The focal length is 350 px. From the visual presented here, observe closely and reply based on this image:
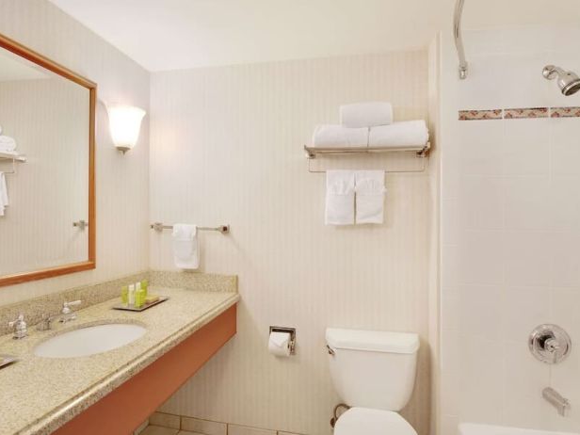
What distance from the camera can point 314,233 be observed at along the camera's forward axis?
2044 mm

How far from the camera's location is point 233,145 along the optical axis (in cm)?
212

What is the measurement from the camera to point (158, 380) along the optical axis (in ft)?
4.28

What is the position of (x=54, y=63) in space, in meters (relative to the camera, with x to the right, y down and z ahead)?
(-1.07, -0.69, 1.50)

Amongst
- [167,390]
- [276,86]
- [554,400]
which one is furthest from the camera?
[276,86]

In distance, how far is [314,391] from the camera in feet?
6.69

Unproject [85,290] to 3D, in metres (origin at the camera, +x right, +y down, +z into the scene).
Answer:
(-1.02, 0.36, 1.66)

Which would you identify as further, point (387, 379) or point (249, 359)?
point (249, 359)

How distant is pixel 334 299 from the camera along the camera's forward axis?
6.66 feet

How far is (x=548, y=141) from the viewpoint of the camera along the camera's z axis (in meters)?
1.72

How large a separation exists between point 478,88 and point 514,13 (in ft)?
1.08

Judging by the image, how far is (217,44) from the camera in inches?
74.1

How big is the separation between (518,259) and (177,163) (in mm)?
1957

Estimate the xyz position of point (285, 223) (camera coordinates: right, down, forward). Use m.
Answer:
(-0.03, 0.04, 2.07)

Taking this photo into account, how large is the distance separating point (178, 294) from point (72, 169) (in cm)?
89

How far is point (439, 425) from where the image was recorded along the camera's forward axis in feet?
5.80

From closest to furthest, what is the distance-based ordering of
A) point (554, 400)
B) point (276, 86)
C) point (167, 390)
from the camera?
point (167, 390) < point (554, 400) < point (276, 86)

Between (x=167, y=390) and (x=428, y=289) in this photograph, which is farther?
(x=428, y=289)

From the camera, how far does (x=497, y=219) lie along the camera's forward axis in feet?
5.72

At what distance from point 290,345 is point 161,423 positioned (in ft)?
3.42

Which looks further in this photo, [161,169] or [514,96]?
[161,169]

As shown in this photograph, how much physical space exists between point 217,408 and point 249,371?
323 millimetres

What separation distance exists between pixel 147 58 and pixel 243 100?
0.63 metres
